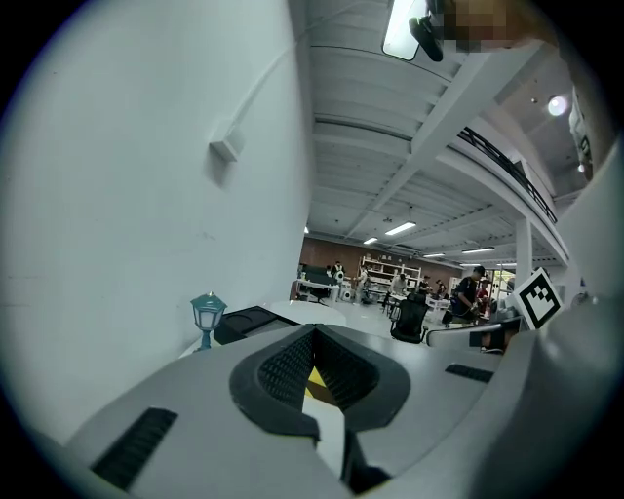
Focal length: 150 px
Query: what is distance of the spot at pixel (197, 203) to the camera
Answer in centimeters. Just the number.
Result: 30.2
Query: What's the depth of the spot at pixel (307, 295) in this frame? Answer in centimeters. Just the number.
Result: 445.3
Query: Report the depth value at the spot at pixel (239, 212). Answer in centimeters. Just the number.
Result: 49.8
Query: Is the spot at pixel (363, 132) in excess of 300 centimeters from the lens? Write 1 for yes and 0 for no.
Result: 0
